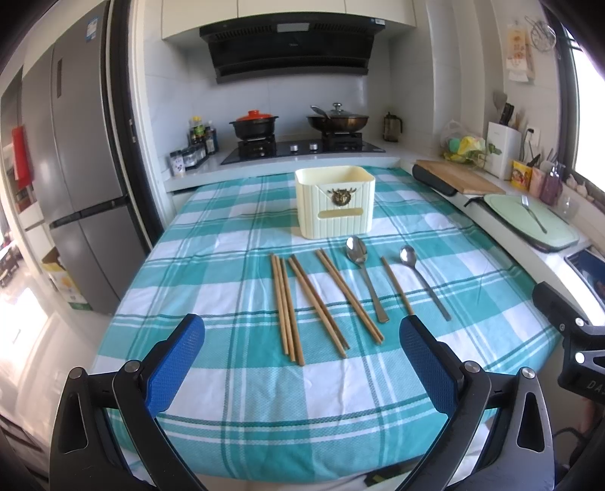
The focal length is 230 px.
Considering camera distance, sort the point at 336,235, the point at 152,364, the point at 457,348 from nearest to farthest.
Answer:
the point at 152,364
the point at 457,348
the point at 336,235

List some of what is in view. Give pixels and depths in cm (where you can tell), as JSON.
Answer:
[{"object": "fridge", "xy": [79, 189]}, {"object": "cream utensil holder", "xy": [335, 202], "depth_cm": 46.0}, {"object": "lone chopstick", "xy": [397, 285], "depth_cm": 37.0}, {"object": "teal checked tablecloth", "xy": [227, 242], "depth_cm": 52.3}]

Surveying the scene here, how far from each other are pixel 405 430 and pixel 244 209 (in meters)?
0.645

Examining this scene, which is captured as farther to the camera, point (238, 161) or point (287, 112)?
point (287, 112)

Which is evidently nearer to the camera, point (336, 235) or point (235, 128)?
point (336, 235)

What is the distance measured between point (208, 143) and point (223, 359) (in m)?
1.271

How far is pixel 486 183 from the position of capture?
585mm

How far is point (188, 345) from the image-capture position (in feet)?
0.298

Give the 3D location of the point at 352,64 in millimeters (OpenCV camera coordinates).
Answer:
(302, -1085, 1018)

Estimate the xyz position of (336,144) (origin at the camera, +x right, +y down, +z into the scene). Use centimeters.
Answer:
(17.7, -52.3, 106.2)

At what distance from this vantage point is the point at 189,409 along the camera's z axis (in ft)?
0.694

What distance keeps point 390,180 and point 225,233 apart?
2.008 feet

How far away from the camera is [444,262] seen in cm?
41.0

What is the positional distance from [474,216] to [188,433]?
2.465 feet

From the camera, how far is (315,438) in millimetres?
188

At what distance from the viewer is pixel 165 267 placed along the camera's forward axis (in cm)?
45.4

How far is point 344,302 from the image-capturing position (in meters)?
0.352

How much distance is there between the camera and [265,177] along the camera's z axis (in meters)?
0.894
